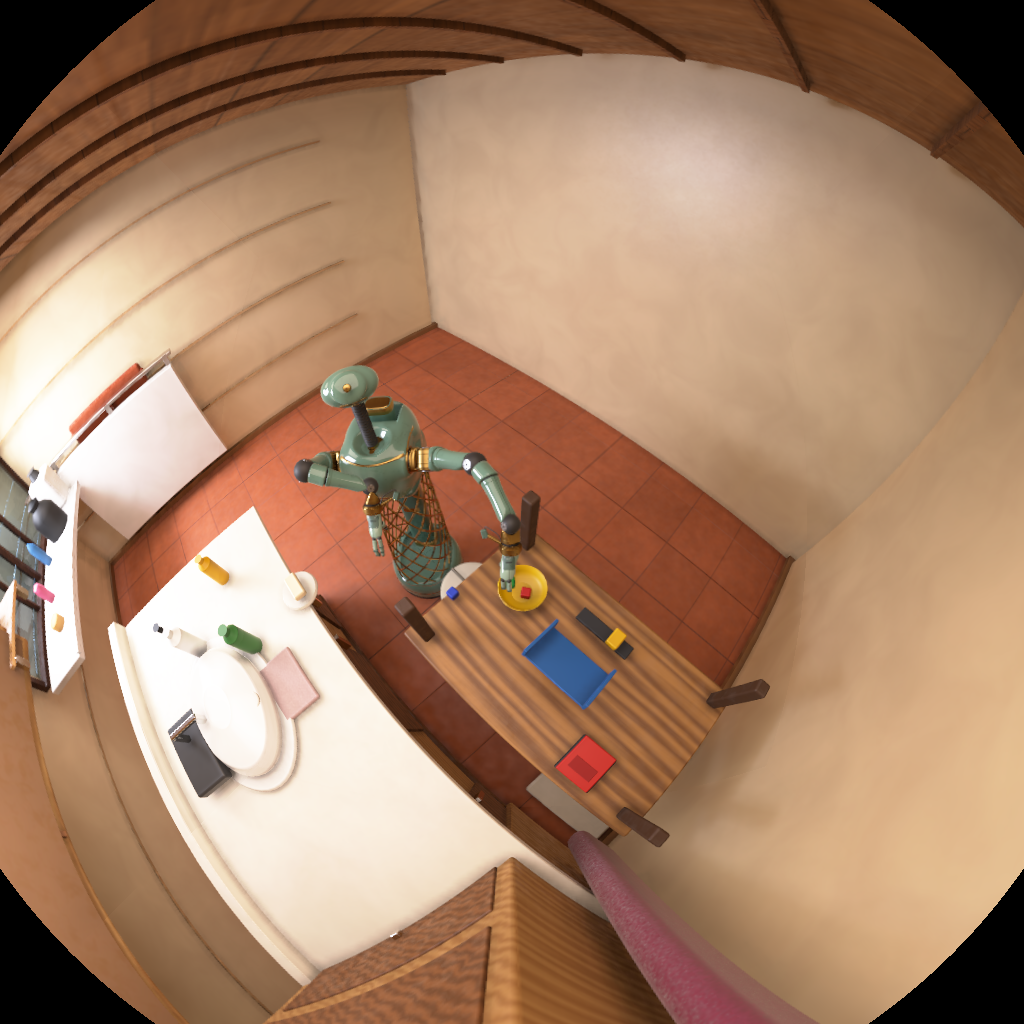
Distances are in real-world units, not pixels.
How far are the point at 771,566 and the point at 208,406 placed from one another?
4.480 meters

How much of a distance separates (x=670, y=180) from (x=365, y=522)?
8.941 feet

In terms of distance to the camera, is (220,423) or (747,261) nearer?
(747,261)

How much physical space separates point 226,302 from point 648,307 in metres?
2.966

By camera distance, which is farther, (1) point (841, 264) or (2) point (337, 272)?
(2) point (337, 272)

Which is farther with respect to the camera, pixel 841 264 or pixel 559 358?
pixel 559 358

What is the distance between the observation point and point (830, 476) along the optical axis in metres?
1.634

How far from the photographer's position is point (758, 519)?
88.82 inches

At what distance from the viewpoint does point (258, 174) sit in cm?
140.4

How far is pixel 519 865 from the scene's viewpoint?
0.711m

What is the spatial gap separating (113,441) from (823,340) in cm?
443.4

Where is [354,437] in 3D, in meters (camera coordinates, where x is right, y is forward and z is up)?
(-0.539, 1.194, 0.255)

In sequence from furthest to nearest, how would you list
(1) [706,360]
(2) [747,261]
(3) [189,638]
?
1. (1) [706,360]
2. (2) [747,261]
3. (3) [189,638]

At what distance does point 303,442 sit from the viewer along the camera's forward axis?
2766 millimetres

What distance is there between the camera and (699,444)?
2.306 meters

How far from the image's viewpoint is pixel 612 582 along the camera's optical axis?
2.155 m

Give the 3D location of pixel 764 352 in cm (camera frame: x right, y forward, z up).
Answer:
(134.5, 156.4, 85.0)

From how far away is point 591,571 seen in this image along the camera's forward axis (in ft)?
7.198

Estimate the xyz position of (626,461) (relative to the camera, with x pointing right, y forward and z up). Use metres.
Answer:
(0.840, 2.658, 0.371)

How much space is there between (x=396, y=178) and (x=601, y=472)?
3.013 m

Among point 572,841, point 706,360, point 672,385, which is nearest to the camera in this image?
point 572,841

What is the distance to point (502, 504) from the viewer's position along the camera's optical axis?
103.1 cm

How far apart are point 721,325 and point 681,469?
1156 mm
